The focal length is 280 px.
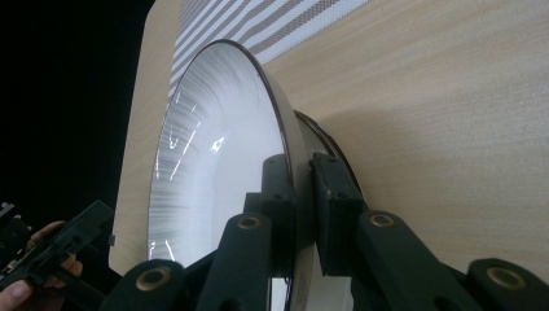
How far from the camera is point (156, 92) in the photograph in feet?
1.681

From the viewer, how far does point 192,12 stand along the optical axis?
1.423ft

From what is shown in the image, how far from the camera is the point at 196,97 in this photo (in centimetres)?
19.9

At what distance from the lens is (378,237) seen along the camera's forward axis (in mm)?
64

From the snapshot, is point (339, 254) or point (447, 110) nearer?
point (339, 254)

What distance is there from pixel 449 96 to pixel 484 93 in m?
0.014

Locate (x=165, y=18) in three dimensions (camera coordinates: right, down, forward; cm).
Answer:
(-21.4, -27.2, 55.2)

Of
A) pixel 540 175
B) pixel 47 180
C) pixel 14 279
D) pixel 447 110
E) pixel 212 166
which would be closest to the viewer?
pixel 540 175

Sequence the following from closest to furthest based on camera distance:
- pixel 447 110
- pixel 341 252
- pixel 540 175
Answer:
pixel 341 252, pixel 540 175, pixel 447 110

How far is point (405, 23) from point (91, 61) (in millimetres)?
1493

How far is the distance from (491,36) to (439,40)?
0.071 feet

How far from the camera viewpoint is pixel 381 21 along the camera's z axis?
16.8cm

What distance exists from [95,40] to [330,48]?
1.477 metres

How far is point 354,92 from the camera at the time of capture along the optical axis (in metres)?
0.175

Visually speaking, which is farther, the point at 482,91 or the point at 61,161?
the point at 61,161

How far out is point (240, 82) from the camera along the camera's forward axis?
0.580 ft

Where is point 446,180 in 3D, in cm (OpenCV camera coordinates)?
(7.9, 1.1, 12.8)

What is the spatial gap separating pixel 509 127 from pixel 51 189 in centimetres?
144.1

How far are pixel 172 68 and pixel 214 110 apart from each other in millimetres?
314

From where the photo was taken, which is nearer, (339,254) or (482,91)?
(339,254)

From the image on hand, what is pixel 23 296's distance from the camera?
289mm

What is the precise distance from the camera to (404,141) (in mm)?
145

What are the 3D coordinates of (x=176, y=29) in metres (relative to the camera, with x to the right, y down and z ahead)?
(-0.167, -0.220, 0.483)
